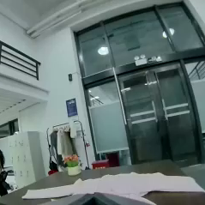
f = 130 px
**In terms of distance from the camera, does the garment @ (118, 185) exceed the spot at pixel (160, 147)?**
No

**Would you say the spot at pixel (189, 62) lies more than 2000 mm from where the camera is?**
Yes

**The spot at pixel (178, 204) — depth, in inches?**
13.9

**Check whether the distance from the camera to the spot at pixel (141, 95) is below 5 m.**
Yes

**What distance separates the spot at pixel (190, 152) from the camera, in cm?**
253.5

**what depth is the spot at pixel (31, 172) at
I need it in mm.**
2828

